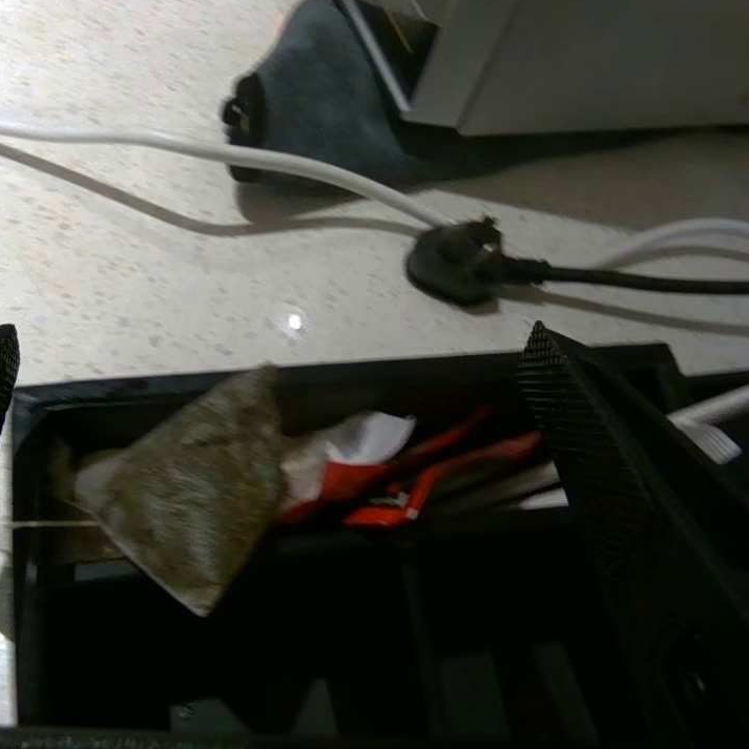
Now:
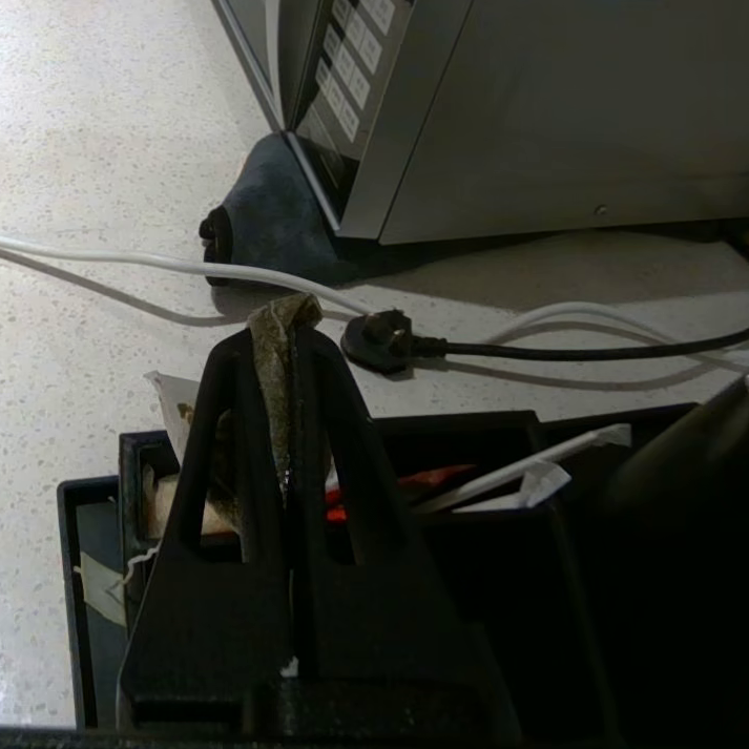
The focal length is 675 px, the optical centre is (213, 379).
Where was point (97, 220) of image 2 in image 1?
[88, 96]
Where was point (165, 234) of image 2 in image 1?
[176, 118]
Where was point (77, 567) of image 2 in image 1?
hidden
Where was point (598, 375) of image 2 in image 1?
[738, 316]
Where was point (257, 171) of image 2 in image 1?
[302, 32]
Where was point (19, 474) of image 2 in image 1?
out of view
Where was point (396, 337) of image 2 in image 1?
[484, 256]
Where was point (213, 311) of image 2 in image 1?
[238, 217]
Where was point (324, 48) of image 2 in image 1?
out of view
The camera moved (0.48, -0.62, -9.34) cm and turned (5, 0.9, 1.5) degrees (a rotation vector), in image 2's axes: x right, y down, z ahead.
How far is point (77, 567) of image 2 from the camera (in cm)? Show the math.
Match in image 1: hidden, so can't triangulate
Estimated depth ≈ 28.4 cm
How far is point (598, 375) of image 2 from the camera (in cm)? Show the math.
Match in image 1: (738, 316)
Lens distortion: too large to triangulate
Estimated depth ≈ 40.7 cm
